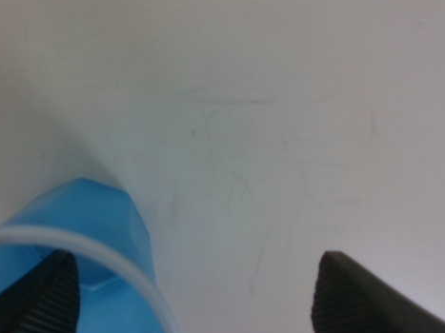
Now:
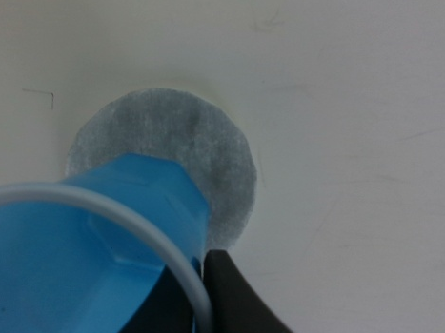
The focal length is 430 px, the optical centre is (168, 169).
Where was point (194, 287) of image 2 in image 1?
on the gripper
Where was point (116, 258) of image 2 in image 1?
moved
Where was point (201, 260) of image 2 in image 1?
on the gripper
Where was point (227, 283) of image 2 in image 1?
on the gripper
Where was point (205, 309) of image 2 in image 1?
on the gripper
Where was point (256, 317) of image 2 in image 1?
on the gripper
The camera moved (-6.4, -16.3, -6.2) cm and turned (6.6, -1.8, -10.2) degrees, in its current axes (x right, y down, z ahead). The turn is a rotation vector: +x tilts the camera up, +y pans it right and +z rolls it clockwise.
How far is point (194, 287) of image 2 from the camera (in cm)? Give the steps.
Same point in image 1: it moves with the camera, so can't triangulate
Depth ~ 9.5 cm
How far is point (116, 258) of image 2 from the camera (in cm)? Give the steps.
Same point in image 1: it moved, so can't triangulate
Depth ~ 18.3 cm
